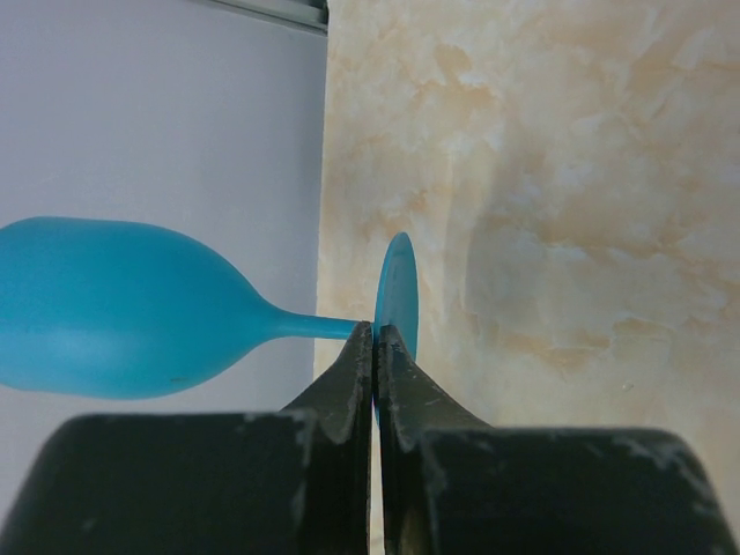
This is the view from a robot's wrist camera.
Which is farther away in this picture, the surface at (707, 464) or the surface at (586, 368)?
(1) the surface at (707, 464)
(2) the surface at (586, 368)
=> 2
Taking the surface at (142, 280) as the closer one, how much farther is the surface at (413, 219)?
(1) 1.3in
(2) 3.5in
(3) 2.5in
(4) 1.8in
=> 2
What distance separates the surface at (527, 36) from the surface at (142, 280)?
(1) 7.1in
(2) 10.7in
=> 1
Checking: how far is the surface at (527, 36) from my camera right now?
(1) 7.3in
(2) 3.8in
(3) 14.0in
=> 1
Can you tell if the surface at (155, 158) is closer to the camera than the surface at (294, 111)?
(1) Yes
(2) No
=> 1
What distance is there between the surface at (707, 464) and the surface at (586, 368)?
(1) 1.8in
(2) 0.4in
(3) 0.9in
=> 1
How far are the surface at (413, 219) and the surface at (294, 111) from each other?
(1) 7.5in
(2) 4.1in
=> 1
